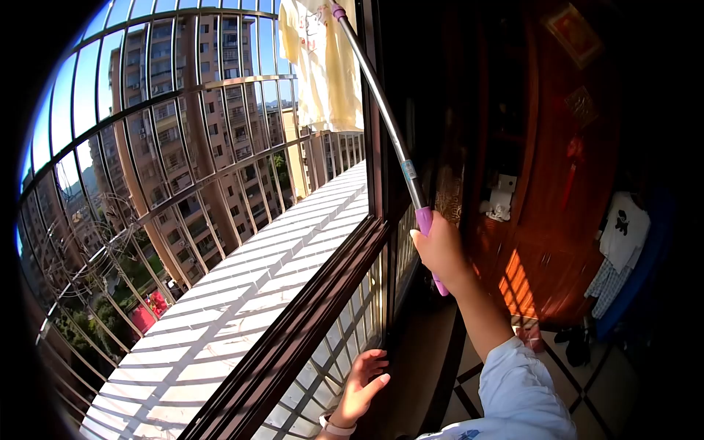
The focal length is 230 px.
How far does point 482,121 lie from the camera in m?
0.960

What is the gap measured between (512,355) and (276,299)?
0.647 m

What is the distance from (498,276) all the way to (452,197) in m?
0.787

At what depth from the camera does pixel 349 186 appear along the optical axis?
4.478 feet

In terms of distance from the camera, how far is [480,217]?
4.276 feet

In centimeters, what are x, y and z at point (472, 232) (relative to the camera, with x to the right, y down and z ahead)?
(71.2, -1.4, 133.5)

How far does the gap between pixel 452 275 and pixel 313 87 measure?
878 mm

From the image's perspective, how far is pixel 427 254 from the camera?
0.300 metres

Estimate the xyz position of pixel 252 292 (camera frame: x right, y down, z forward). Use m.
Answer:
(-0.374, 0.197, 0.677)

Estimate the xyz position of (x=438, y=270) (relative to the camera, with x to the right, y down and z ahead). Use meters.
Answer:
(0.103, 0.048, 0.289)

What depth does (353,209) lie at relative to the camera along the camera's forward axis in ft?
3.669

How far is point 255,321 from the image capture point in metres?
0.578

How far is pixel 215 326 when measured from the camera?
54.3 centimetres

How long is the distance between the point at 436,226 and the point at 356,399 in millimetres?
286

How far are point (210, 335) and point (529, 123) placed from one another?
5.478 ft

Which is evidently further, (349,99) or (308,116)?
(308,116)

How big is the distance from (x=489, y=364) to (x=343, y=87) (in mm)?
896

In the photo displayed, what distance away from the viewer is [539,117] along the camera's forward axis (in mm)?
779

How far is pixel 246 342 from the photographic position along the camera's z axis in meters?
0.513
